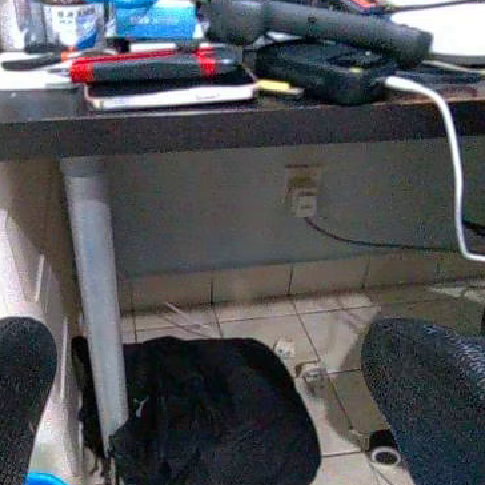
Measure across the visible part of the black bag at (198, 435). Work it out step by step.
Physical span ≈ 38.6 cm
Edge pixels: (83, 432), (318, 440)
Apparent span = √((318 - 83)² + (440 - 432)²) = 235 px
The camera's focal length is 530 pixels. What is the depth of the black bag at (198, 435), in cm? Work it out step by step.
Distance = focal length × physical span / apparent span = 530 × 38.6 / 235 = 87.1 cm
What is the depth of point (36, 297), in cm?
64.5
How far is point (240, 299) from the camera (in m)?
1.256
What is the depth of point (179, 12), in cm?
49.5
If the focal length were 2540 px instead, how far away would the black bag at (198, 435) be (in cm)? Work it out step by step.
Distance = focal length × physical span / apparent span = 2540 × 38.6 / 235 = 417.2 cm
